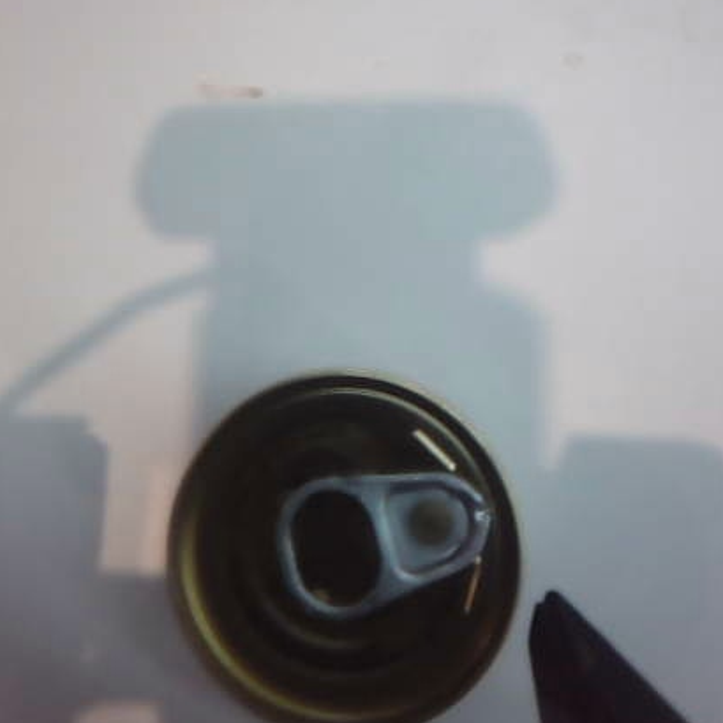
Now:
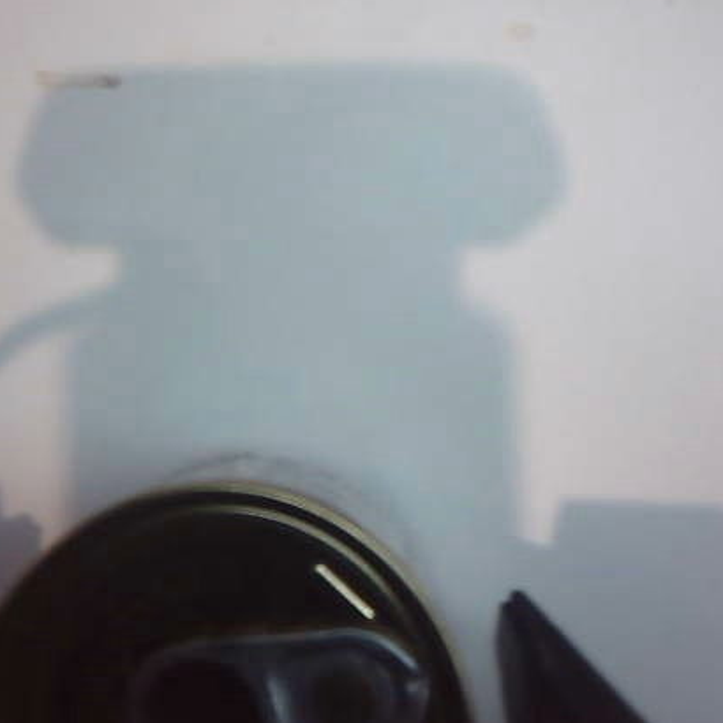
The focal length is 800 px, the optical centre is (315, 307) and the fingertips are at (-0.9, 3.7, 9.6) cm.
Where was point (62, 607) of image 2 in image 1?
[233, 459]
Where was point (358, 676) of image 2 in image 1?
[442, 507]
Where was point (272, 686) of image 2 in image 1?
[383, 511]
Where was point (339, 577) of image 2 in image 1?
[430, 439]
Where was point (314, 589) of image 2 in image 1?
[412, 448]
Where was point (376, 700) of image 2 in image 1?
[454, 524]
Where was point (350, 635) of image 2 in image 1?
[437, 478]
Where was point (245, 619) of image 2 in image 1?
[361, 468]
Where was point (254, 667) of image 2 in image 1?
[372, 496]
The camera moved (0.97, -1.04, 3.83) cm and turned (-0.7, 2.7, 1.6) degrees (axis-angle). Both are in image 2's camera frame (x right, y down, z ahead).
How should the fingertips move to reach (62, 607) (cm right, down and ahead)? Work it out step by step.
Match in image 1: (233, 459)
Lens distortion: small
Corrected for the turn = (233, 459) rotated by (0.7, -2.7, -1.6) degrees = (199, 453)
Disparity in y = 453 - 607 = -154 px
Pixels from centre = 453 - 307 = 146 px
Depth = (focal length * move down - pixels from centre * move ahead) / disparity = (800 * (-1.04) - 146 * 3.83) / (-154) = (-832 - 559.18) / (-154) = -1391.18 / (-154) = 9.0 cm
Right of the camera = (x - centre x) * depth / focal length = (62 - 315) * 9.0 / 800 = -2.8 cm
Down from the camera = (y - centre y) * depth / focal length = (607 - 307) * 9.0 / 800 = 3.4 cm
Offset = (right, down, depth) - fingertips = (-2.8, 3.4, 9.0) - (-0.9, 3.7, 9.6) = (-1.9, -0.3, -0.6) cm
Would closing now pinch that exact spot? yes
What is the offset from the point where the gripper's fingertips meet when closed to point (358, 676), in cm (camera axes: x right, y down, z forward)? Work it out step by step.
Match in image 1: (442, 507)
Lens distortion: small
Corrected for the turn = (442, 507) rotated by (0.7, -2.7, -1.6) degrees = (409, 492)
Disparity in y = 492 - 676 = -184 px
Pixels from centre = 492 - 307 = 185 px
Depth = (focal length * move down - pixels from centre * move ahead) / disparity = (800 * (-1.04) - 185 * 3.83) / (-184) = (-832 - 708.55) / (-184) = -1540.55 / (-184) = 8.4 cm
Right of the camera = (x - centre x) * depth / focal length = (358 - 315) * 8.4 / 800 = 0.5 cm
Down from the camera = (y - centre y) * depth / focal length = (676 - 307) * 8.4 / 800 = 3.9 cm
Offset = (right, down, depth) - fingertips = (0.5, 3.9, 8.4) - (-0.9, 3.7, 9.6) = (1.4, 0.2, -1.2) cm
Would closing now pinch that exact spot? yes
